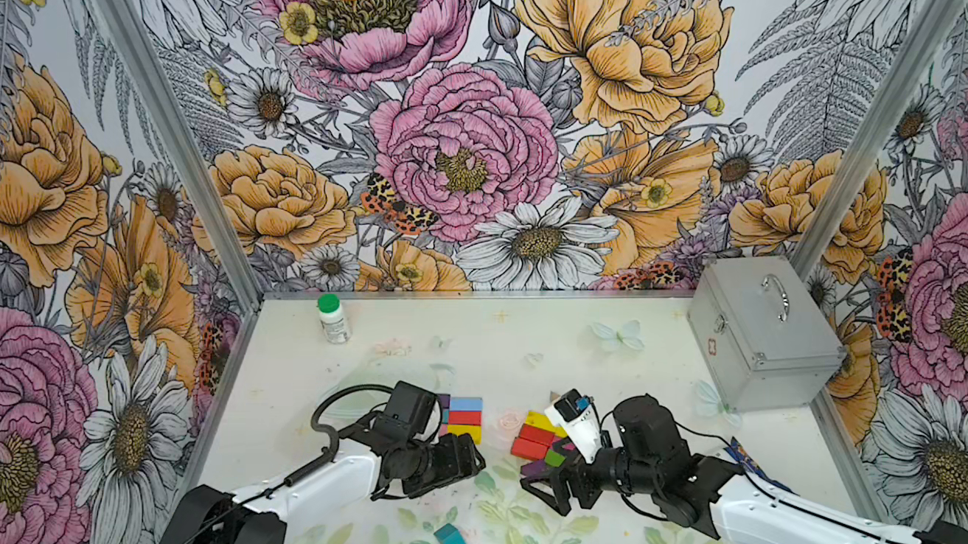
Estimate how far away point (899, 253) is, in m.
0.936
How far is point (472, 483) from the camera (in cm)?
95.2
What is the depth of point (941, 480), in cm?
85.1
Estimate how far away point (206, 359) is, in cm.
109.4
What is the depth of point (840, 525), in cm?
50.7
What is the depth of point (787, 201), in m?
1.106
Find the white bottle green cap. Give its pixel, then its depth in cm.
(335, 327), 110.8 cm
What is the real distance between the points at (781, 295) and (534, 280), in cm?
50.4
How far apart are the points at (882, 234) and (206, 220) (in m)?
1.235
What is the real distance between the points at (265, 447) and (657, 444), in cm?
70.0
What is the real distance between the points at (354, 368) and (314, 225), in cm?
30.6
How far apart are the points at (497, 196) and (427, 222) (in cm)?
15.3
